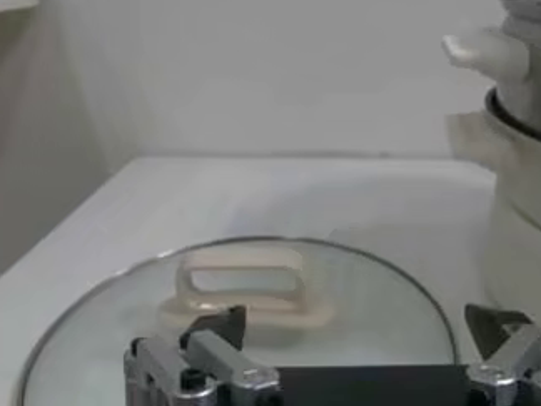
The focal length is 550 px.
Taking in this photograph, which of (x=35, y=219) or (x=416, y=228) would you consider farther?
(x=35, y=219)

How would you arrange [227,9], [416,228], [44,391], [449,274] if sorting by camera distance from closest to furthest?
[44,391], [449,274], [416,228], [227,9]

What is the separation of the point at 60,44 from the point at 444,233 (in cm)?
53.0

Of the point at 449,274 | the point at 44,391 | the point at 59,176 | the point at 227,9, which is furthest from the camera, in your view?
the point at 59,176

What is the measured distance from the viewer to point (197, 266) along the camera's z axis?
36.3 centimetres

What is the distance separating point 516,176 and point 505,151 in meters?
0.018

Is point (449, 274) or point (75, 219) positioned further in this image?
point (75, 219)

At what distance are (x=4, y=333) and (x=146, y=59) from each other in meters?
0.395

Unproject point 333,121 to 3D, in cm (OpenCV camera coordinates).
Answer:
(8.1, -10.5, 69.5)

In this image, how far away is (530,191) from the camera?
324mm

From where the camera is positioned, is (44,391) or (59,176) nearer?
(44,391)

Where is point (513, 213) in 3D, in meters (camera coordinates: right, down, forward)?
(0.162, 0.007, 0.349)

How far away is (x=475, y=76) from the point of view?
639 mm

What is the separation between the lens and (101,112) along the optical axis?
2.450ft

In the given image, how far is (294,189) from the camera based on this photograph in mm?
624

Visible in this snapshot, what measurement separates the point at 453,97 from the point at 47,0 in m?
0.516

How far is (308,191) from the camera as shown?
0.622 metres

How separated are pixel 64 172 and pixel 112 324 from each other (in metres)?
0.430

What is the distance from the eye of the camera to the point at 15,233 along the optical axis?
0.850 meters

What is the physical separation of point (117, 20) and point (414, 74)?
37.3cm

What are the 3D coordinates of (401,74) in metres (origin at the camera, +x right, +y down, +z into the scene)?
(0.162, -0.158, 0.656)

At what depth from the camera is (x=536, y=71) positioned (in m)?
0.298

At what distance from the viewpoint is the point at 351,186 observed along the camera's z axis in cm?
62.5
